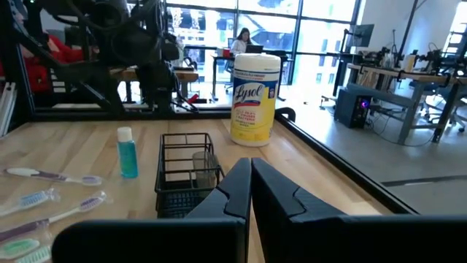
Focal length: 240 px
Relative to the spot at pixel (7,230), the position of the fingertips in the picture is higher.
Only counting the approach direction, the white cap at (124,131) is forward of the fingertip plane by 266 mm.
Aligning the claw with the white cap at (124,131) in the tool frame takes 189 mm left and 84 mm down.
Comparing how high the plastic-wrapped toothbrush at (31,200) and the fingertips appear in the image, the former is lower.
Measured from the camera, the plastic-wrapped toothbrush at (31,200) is 334 mm away.
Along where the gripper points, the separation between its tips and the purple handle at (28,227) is 137 mm.
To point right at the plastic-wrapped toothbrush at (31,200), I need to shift 297 mm left and 157 mm down.
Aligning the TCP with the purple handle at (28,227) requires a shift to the left.
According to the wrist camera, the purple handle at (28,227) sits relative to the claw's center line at 165 mm down.
